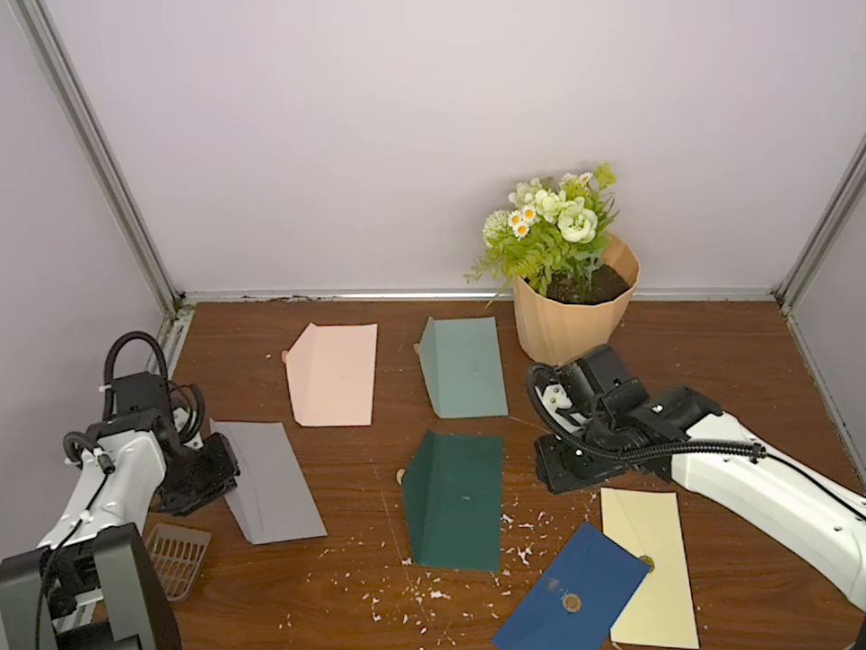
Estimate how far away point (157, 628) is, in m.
0.469
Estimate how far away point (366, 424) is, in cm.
106.1
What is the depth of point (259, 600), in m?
0.883
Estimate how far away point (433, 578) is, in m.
0.896
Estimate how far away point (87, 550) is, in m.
0.477
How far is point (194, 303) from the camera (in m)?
1.261
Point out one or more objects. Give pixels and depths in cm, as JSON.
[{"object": "dark green envelope", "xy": [453, 480], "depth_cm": 99.9}, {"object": "mint green envelope", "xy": [462, 358], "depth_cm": 113.6}, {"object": "artificial green flower plant", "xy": [548, 236], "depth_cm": 90.0}]
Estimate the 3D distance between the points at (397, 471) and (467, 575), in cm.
17.4
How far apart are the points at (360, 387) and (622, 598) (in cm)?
52.2
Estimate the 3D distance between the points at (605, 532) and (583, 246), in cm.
40.8
